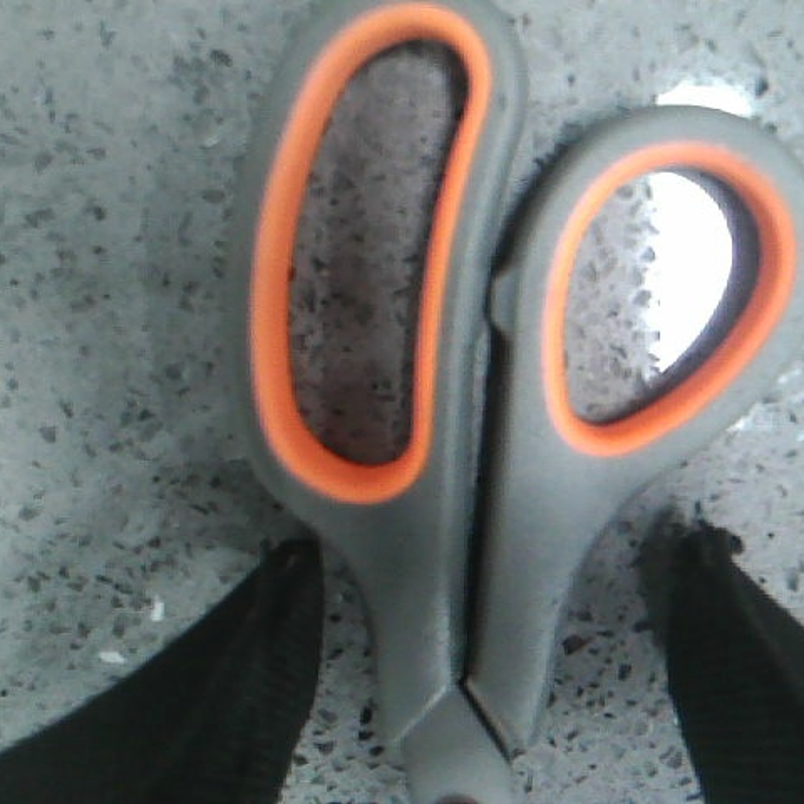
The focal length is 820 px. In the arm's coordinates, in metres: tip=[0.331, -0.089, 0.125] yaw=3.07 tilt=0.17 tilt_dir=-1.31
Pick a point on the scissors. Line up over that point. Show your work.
Scissors: at (464, 565)
Where the gripper would land: (499, 597)
Error right in the image ≈ -0.005 m
Error up in the image ≈ 0.005 m
Image right, in the arm's axes = (cos(yaw), sin(yaw)) = (cos(3.07), sin(3.07)) = (-0.997, 0.072)
Image up, in the arm's axes = (-sin(yaw), cos(yaw)) = (-0.072, -0.997)
Move = error right · image right + error up · image up = -0.005 · (-0.997, 0.072) + 0.005 · (-0.072, -0.997) = (0.005, -0.005) m
Goal = tip + move = (0.331, -0.089) + (0.005, -0.005) = (0.336, -0.094) m
Length of the move = √(0.005² + (-0.005)²) = 0.007 m
Lined up already (within 0.02 m)? 0.007 < 0.02, so yes
